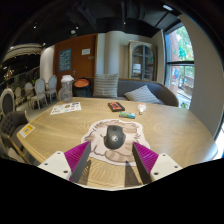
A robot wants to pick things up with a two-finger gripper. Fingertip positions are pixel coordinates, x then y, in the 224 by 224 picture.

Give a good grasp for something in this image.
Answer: [[102, 137], [126, 138]]

